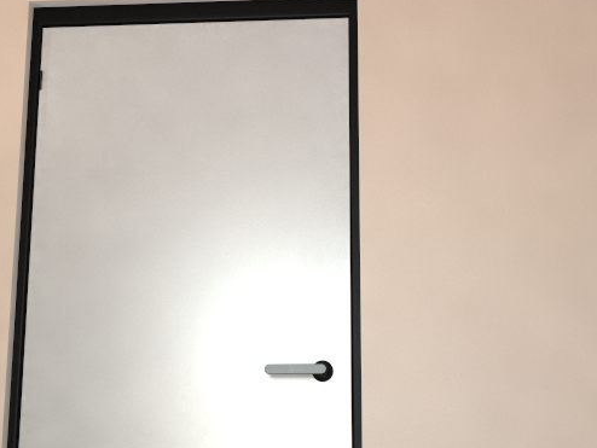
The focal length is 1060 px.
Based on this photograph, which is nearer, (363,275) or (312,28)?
(363,275)

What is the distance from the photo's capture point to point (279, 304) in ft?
9.91

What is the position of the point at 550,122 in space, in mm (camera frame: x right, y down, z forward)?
(718, -288, 3034)

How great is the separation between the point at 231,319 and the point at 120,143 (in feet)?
2.09

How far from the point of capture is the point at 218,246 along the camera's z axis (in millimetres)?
3083

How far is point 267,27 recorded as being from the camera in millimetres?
3242

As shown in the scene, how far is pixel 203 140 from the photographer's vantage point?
10.4 ft

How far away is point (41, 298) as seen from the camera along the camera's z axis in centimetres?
309

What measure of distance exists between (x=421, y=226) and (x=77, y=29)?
1.22 metres

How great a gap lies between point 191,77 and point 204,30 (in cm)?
16

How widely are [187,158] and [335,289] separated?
590 mm

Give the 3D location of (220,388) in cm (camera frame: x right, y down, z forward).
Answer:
(-22, 46, 298)

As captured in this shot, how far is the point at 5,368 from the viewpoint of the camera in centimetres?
299

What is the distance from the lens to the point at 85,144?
3198 mm

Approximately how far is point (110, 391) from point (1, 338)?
0.34 m

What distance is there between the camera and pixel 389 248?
2.98 metres

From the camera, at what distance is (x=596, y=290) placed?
2.90 metres

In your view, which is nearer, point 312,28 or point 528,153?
point 528,153

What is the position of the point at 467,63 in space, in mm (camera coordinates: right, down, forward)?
(490, -465, 3101)

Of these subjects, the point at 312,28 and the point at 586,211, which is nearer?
the point at 586,211

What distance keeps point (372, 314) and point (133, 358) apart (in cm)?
69
